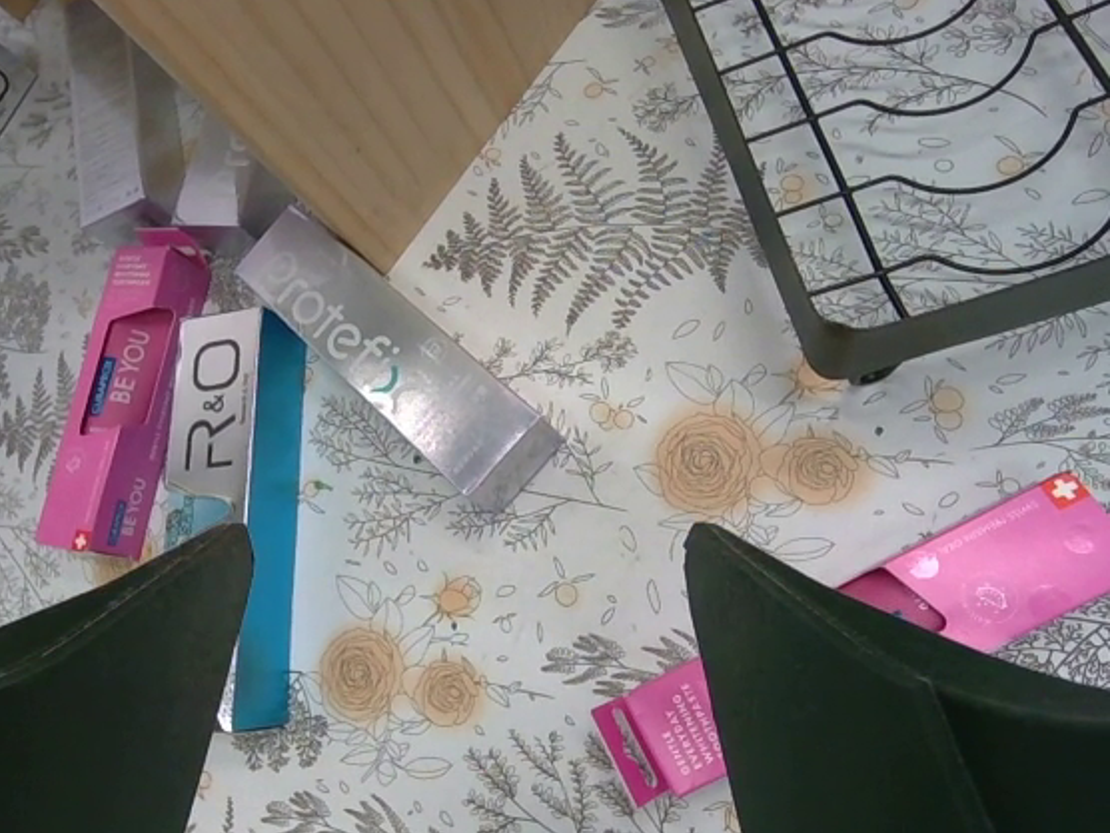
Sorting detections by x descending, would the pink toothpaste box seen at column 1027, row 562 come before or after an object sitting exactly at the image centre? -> before
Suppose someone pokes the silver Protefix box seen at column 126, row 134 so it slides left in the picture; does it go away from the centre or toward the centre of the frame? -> away from the centre
